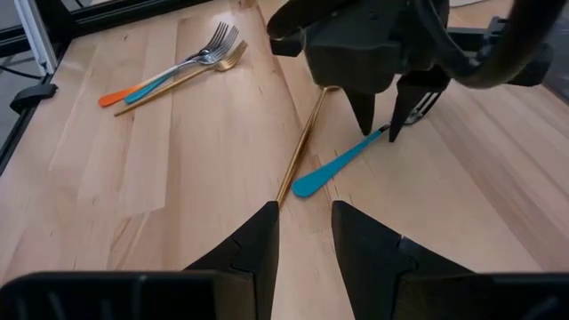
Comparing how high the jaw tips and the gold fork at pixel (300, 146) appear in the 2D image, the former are lower.
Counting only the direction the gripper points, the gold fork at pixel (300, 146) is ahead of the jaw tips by 16 centimetres.
